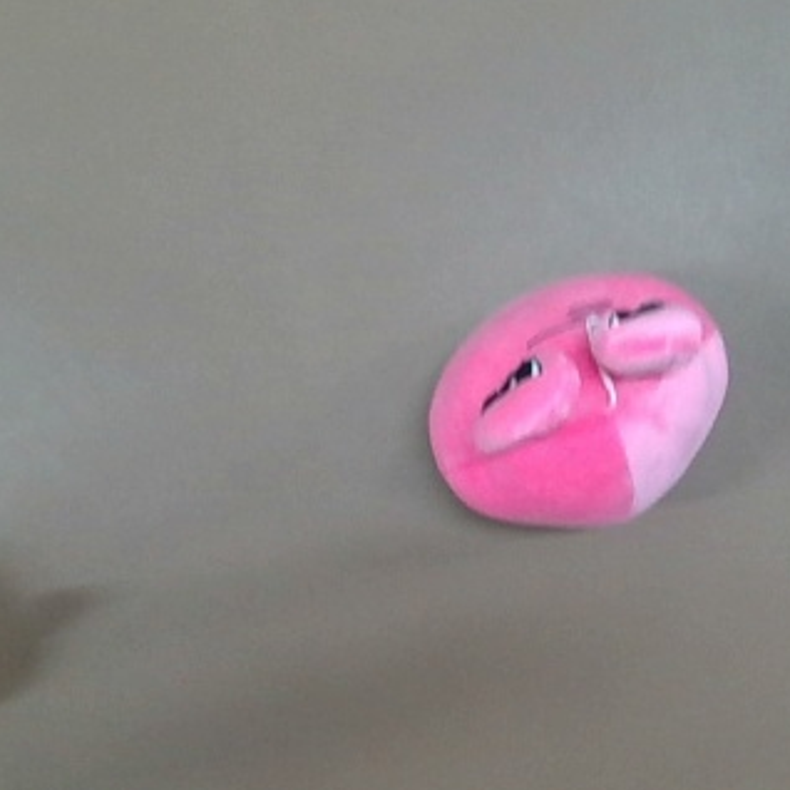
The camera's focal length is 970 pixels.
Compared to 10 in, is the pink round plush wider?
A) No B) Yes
A
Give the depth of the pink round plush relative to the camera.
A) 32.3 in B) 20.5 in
B
